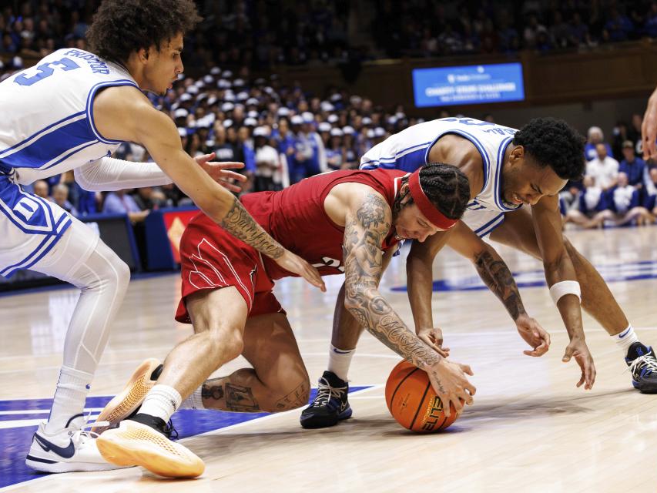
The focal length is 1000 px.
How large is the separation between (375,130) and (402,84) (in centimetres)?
446

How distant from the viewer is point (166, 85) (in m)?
4.17

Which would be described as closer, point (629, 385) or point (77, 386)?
point (77, 386)

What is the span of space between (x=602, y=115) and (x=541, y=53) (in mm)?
2741

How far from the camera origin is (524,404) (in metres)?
4.61

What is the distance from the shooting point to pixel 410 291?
454 cm

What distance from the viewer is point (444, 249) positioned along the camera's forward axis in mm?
17955

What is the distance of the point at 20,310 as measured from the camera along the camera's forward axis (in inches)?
441

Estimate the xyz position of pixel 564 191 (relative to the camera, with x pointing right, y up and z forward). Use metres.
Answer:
(5.09, 1.19, 21.50)

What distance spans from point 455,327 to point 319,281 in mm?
3482

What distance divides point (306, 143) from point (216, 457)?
16.3 metres

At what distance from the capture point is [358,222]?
4.11m

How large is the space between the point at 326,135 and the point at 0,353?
1514 centimetres

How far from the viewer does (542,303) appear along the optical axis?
8.55 meters

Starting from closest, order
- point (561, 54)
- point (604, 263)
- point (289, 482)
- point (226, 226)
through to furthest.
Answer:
point (289, 482) → point (226, 226) → point (604, 263) → point (561, 54)

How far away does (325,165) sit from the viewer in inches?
814

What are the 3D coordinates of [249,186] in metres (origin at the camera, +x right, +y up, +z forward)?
(-1.45, 1.11, 18.44)

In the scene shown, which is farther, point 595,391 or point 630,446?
point 595,391

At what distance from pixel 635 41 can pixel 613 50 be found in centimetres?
63

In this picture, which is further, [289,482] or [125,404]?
[125,404]

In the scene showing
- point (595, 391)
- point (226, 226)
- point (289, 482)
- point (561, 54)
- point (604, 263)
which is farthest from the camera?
point (561, 54)

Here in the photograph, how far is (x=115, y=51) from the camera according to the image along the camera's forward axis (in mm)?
4021

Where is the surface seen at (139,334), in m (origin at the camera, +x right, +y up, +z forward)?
(-1.54, -0.72, 8.13)
